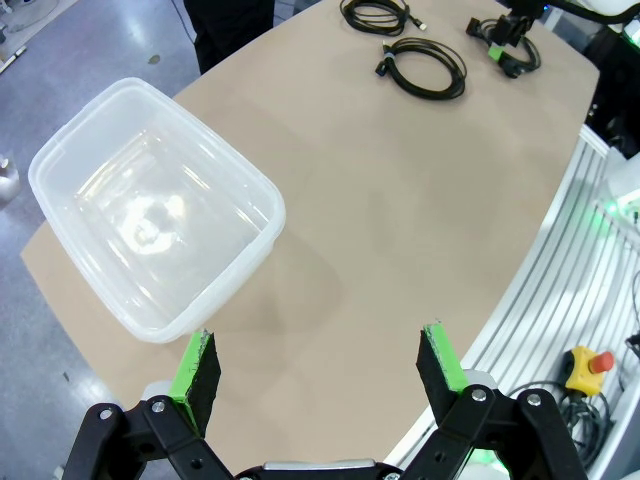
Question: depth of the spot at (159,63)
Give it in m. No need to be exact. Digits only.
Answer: 1.77

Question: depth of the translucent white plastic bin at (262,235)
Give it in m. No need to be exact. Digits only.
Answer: 0.36

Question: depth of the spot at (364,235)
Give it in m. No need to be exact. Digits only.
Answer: 0.48

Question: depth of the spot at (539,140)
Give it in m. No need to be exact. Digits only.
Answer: 0.56

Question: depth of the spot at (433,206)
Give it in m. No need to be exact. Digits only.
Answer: 0.50

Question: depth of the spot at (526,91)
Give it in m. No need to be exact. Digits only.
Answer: 0.60

